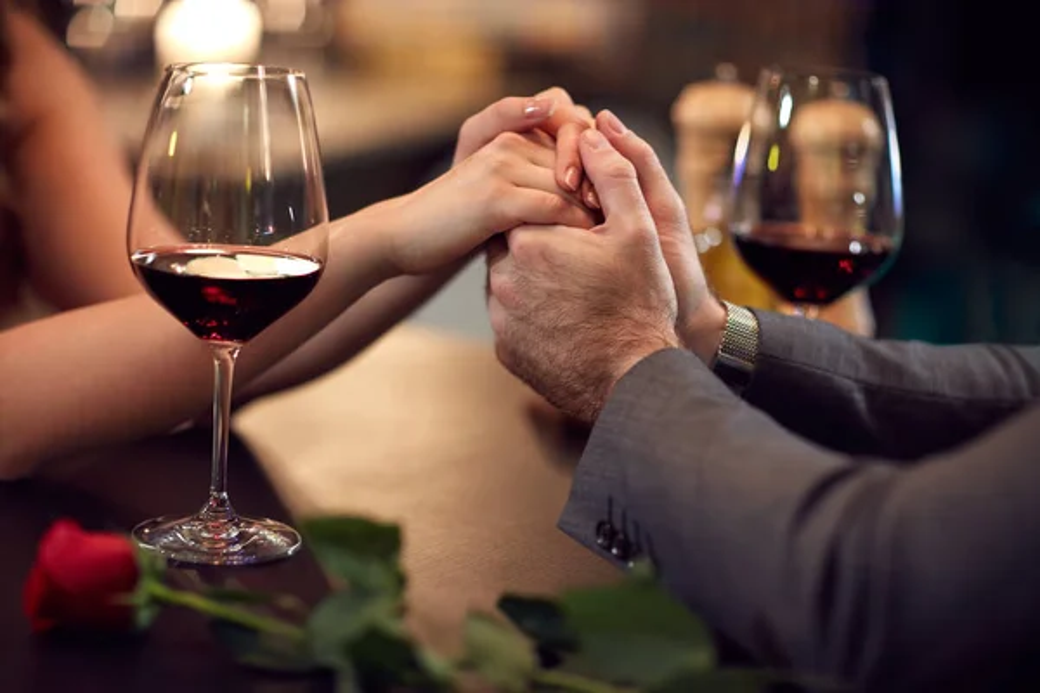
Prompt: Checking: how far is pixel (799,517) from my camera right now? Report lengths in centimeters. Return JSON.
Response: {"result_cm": 88.8}

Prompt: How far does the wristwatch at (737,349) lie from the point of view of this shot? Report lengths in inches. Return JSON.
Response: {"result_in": 47.4}

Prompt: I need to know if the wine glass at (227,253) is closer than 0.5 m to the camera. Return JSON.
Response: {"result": false}

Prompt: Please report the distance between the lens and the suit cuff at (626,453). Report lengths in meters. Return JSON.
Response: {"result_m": 0.955}

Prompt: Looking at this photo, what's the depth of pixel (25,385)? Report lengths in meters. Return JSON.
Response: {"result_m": 1.164}

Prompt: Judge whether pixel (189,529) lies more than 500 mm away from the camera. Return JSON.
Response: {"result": true}

